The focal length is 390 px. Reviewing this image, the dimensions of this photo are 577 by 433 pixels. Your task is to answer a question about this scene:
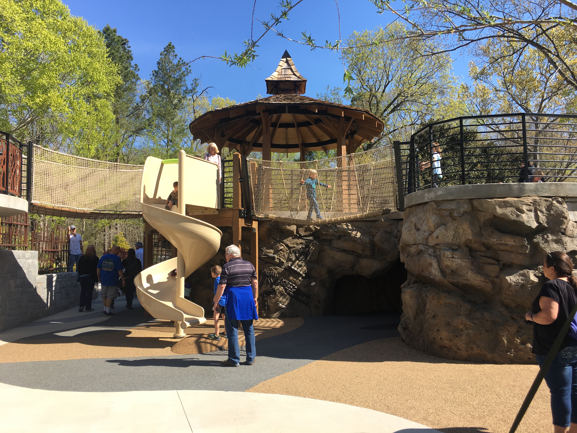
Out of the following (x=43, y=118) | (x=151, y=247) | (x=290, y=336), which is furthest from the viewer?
(x=43, y=118)

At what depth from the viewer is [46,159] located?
878 centimetres

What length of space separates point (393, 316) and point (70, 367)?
801 centimetres

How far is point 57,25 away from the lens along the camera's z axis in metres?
21.3

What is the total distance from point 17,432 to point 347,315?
8.65 meters

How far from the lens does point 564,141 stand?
16094mm

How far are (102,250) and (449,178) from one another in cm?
2499

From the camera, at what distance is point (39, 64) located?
2028cm

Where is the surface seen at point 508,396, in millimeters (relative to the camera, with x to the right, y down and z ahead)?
(2549, 2083, 4527)

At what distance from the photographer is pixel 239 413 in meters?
4.07

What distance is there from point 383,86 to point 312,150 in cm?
1112

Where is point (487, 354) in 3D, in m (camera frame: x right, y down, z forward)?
(3.02, 2.09, 5.93)

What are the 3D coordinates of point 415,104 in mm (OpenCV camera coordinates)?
(7855, -6917, 24156)

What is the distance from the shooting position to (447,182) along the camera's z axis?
426 inches

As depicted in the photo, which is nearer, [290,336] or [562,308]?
[562,308]

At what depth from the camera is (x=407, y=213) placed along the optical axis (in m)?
7.50

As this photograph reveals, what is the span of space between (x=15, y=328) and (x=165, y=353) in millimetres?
4643

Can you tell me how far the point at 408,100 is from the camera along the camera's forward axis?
23828 millimetres

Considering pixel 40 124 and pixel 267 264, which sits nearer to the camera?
pixel 267 264

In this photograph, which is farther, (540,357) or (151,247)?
(151,247)

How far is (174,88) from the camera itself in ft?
97.6

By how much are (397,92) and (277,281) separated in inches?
704

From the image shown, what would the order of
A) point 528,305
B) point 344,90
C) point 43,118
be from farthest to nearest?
point 43,118
point 528,305
point 344,90
